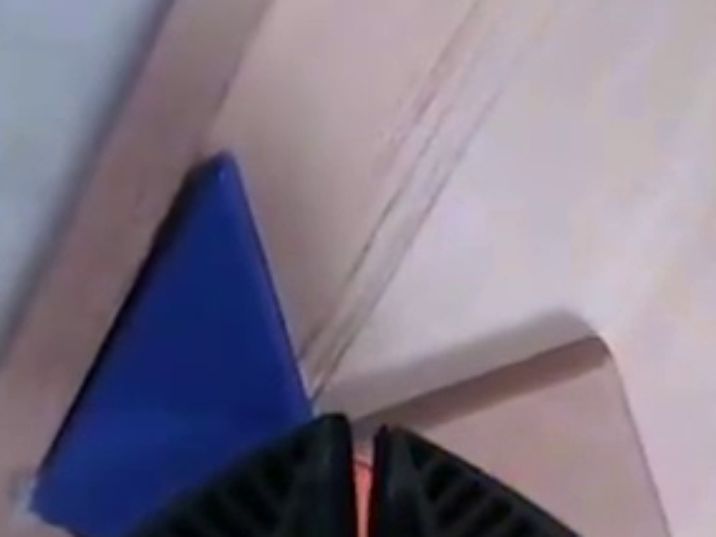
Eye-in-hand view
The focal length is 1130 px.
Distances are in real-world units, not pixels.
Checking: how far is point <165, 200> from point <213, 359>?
2.0 centimeters

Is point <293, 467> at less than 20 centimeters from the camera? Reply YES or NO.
YES

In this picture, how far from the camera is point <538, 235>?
13.8 centimeters

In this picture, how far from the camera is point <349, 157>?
13.6 centimeters

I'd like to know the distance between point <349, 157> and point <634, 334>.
4.2 centimeters

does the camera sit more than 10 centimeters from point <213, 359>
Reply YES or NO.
YES

